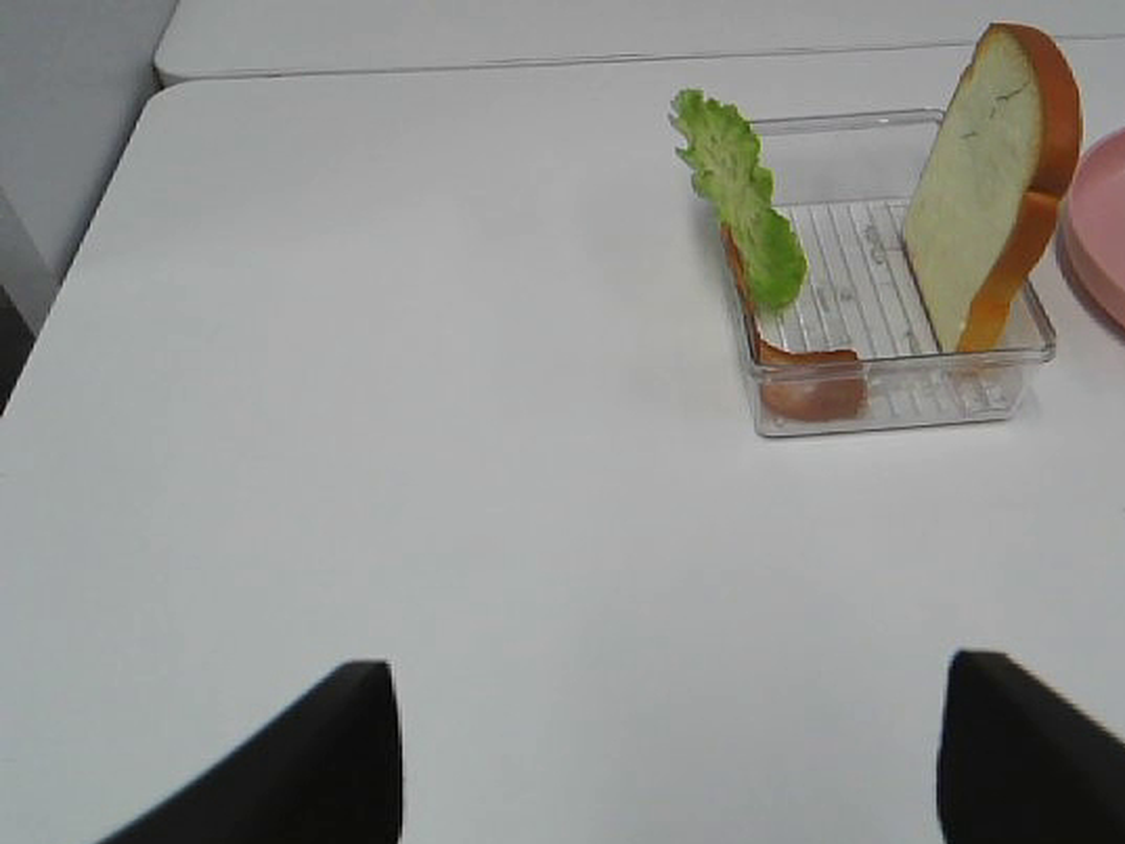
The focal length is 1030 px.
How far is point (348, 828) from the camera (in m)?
0.102
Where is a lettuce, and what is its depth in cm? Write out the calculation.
Location: (734, 179)
Edges: (693, 90), (788, 302)
Size in pixels = sqrt((788 - 693)^2 + (302 - 90)^2) = 232 px
Actual size ≈ 11.7 cm
Depth = focal length * actual size / size in pixels = 1030 * 11.7 / 232 = 51.9 cm
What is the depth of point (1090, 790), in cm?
8.7
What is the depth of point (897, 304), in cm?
53.3
